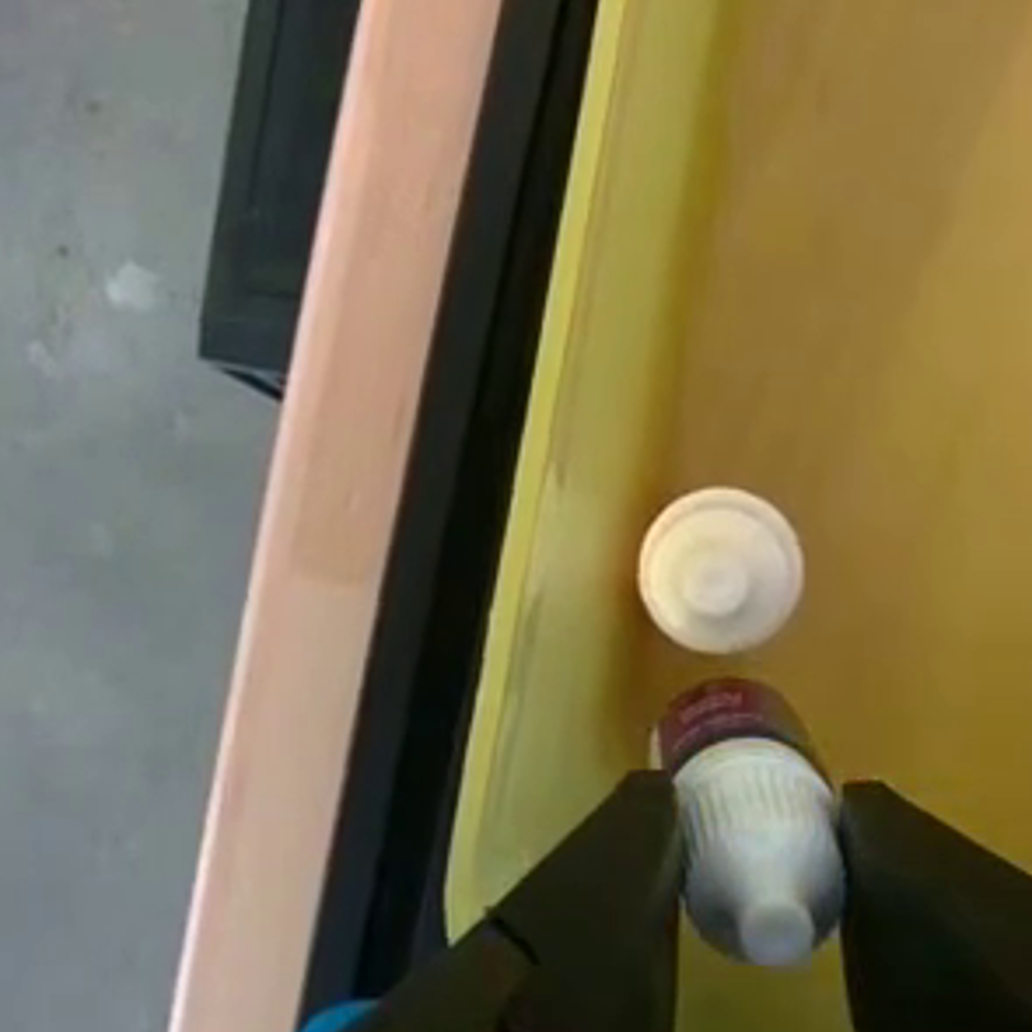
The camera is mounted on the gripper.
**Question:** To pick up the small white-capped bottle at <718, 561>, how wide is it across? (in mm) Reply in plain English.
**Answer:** 18 mm wide.

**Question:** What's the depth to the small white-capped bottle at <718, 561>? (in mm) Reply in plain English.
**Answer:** Its depth is about 126 mm.

